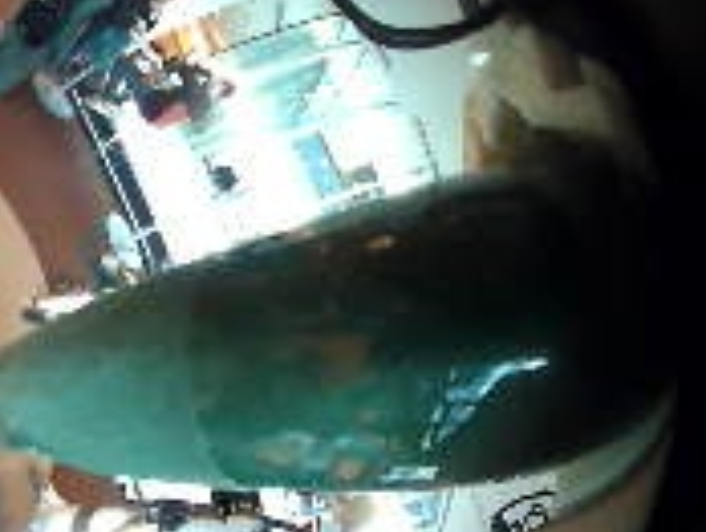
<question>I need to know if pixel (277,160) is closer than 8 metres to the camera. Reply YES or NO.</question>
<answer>YES</answer>
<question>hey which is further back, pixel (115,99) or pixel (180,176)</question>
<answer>pixel (180,176)</answer>
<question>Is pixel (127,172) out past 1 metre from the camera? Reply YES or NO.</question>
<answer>YES</answer>
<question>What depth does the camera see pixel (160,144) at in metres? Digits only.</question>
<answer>3.1</answer>
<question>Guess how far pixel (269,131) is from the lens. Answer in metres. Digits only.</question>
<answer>4.4</answer>
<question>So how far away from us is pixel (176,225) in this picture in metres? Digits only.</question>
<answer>2.8</answer>
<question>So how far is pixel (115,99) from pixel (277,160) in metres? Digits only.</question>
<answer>2.6</answer>
